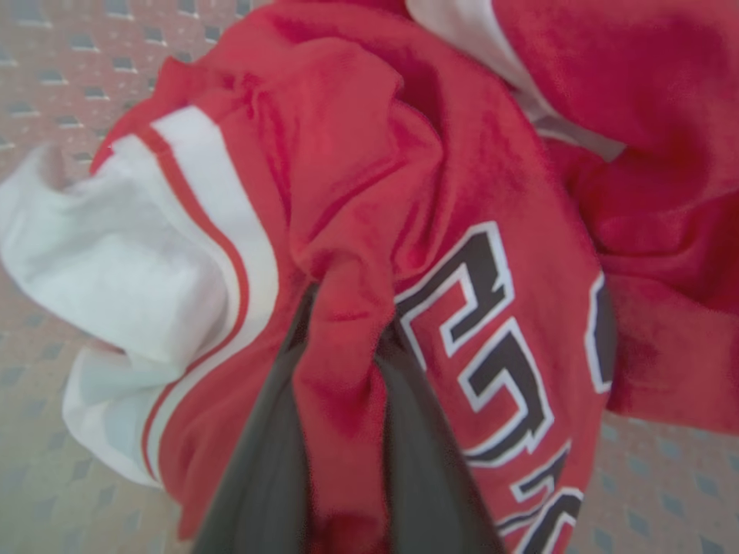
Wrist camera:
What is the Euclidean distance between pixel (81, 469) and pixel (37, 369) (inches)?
Pixel (37, 369) lies at a distance from pixel (81, 469) of about 1.4 in.
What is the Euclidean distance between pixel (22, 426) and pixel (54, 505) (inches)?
Pixel (54, 505) lies at a distance from pixel (22, 426) of about 1.0 in.
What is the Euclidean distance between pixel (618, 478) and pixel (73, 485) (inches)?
Pixel (73, 485) lies at a distance from pixel (618, 478) of about 7.1 in.
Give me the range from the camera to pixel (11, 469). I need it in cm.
Pixel (11, 469) sits 10.0 cm from the camera.
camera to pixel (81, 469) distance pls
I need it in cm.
The camera sees pixel (81, 469) at a depth of 11.5 cm.
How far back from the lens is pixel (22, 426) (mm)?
In this image, the depth of pixel (22, 426) is roughly 105 mm.
